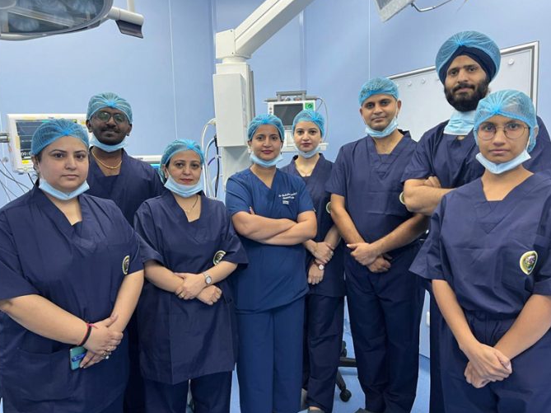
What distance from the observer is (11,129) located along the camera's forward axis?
6.69 feet

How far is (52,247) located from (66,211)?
0.13 metres

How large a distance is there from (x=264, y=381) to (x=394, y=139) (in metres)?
1.17

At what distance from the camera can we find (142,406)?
5.71 ft

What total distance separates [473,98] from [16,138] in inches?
82.5

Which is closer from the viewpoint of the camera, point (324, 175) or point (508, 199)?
point (508, 199)

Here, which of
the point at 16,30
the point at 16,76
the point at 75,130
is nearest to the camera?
the point at 16,30

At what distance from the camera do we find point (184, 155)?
60.7 inches

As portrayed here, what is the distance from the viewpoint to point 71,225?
121 centimetres

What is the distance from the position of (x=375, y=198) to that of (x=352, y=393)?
1.22 metres

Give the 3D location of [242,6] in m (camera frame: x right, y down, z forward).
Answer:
(-0.28, -1.67, 3.40)

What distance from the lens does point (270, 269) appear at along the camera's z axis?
166cm

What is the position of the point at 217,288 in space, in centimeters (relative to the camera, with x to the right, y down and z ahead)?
(-22, 30, 150)

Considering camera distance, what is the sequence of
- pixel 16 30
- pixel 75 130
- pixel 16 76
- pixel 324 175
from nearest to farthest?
pixel 16 30 → pixel 75 130 → pixel 324 175 → pixel 16 76

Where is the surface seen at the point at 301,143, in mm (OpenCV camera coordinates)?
(129, -309, 1984)

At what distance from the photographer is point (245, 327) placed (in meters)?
1.67

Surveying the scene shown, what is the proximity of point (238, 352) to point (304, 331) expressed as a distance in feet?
1.49

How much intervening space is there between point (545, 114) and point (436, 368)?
4.04 ft

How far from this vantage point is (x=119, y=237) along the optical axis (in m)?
1.29

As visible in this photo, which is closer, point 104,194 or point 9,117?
point 104,194

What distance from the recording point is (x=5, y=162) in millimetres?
2577

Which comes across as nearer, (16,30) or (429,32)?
(16,30)

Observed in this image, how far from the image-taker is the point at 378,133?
5.77 ft
